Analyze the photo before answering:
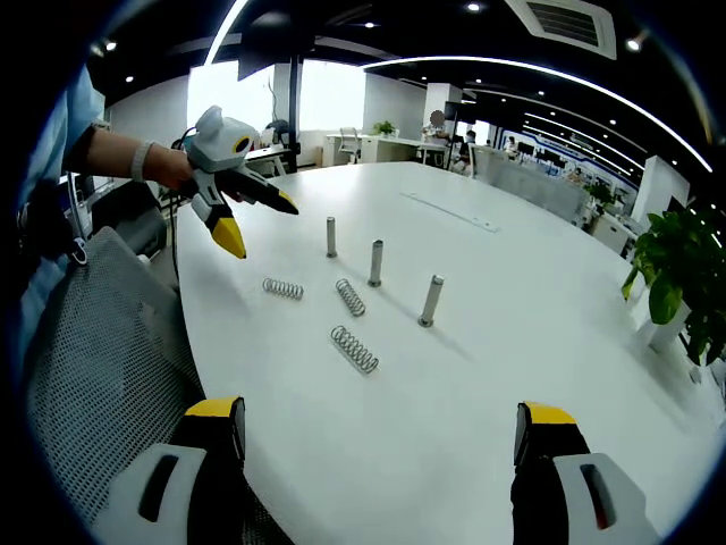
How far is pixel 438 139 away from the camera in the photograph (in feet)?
11.055

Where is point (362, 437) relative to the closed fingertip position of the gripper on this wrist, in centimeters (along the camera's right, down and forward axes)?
(-1.2, 4.9, 3.0)

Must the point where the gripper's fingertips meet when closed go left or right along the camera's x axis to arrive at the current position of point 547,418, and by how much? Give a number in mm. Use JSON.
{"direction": "right", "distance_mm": 68}

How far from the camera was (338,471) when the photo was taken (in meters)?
0.132

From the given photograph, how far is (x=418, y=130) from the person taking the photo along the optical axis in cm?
475.9

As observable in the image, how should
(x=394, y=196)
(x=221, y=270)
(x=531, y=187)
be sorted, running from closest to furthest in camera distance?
(x=221, y=270) < (x=394, y=196) < (x=531, y=187)

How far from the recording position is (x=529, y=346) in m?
0.231

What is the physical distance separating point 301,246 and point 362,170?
660 millimetres

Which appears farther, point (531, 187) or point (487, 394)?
point (531, 187)

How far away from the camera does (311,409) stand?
0.170 m

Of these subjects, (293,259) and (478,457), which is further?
(293,259)

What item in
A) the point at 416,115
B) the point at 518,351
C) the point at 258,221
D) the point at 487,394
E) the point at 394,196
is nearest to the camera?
the point at 487,394

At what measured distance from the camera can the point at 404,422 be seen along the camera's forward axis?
0.166 m

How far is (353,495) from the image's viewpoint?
118 mm

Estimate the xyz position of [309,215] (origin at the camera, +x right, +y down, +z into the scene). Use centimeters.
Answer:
(-13.3, -15.3, 47.3)

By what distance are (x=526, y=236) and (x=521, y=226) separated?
0.068 metres

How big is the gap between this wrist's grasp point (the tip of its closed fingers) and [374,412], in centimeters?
6.0

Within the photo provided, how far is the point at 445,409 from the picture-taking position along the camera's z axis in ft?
0.579

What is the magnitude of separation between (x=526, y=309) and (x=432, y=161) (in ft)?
13.045

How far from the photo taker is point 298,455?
0.138 m

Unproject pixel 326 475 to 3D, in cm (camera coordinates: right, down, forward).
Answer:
(-3.3, 13.0, 12.9)

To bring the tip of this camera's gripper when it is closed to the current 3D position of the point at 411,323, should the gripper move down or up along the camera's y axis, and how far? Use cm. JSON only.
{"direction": "up", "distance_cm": 2.5}

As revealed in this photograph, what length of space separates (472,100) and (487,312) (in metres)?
5.703

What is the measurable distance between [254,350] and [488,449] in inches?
8.93

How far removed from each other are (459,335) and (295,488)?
21.2 centimetres

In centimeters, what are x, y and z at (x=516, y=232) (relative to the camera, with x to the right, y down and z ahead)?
(35.8, -14.0, 51.2)

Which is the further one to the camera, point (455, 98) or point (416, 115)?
point (416, 115)
